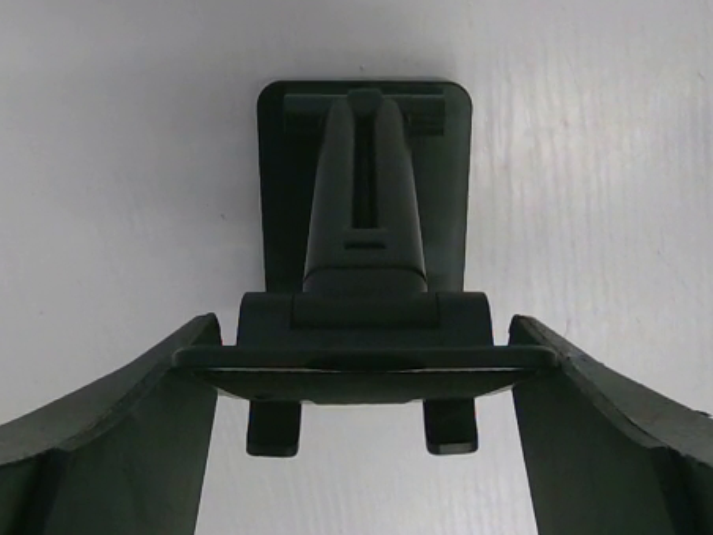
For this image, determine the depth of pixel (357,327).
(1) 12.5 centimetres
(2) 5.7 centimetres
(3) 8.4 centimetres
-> 1
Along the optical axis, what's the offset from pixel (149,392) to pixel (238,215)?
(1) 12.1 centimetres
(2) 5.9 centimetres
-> 1
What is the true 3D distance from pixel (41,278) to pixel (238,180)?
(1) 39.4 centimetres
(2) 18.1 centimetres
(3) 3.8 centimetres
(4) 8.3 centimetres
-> 4
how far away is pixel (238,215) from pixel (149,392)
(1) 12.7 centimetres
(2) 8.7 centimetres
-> 1
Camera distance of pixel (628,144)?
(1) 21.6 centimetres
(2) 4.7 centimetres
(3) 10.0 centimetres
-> 1
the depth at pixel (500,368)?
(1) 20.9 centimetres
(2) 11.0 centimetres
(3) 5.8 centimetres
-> 2
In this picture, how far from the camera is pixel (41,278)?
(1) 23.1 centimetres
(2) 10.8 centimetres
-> 1
